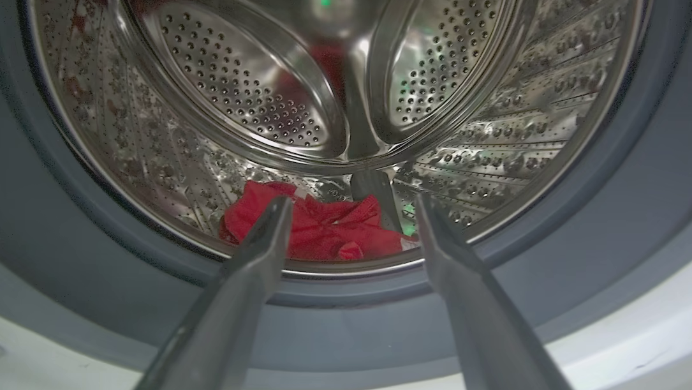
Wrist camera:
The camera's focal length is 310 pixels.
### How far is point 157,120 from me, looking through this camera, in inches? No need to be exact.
From the viewpoint of this photo, point 157,120 is 16 in away.

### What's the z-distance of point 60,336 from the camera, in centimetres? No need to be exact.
The camera sees point 60,336 at a depth of 18 cm.

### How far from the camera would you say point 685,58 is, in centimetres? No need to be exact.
The camera is separated from point 685,58 by 12 cm.

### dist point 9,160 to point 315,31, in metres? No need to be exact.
Measured in 3D, the distance from point 9,160 to point 315,31 is 0.37 m.

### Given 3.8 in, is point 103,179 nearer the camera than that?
No.

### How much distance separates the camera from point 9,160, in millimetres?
The range from the camera to point 9,160 is 131 mm.

